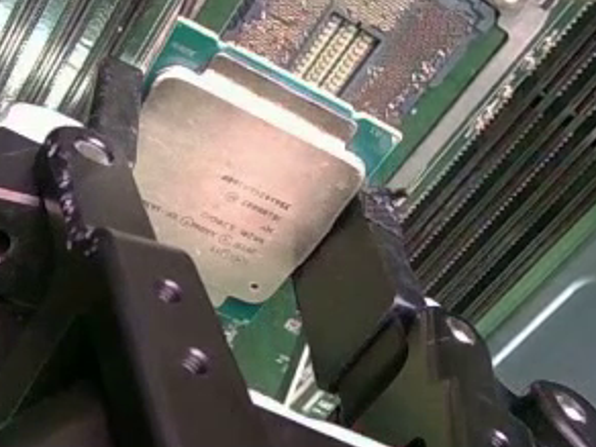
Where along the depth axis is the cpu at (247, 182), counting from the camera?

The depth is 14.6 cm.

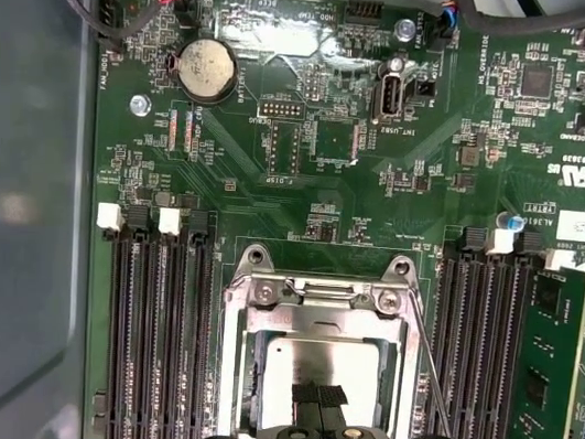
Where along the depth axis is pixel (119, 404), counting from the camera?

The depth is 16.5 cm.

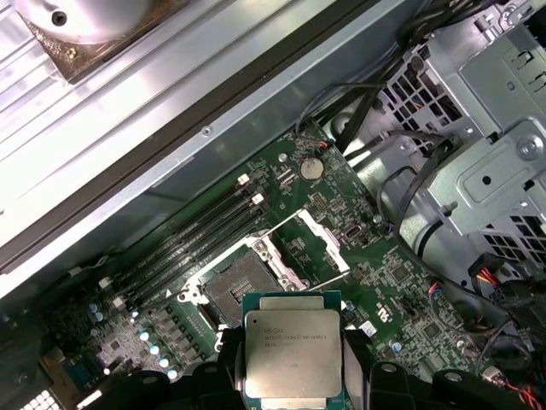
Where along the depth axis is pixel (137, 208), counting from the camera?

The depth is 22.1 cm.

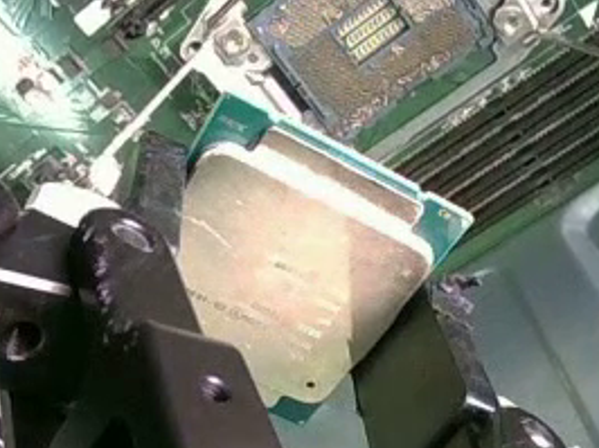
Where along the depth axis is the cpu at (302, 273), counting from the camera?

The depth is 14.7 cm.

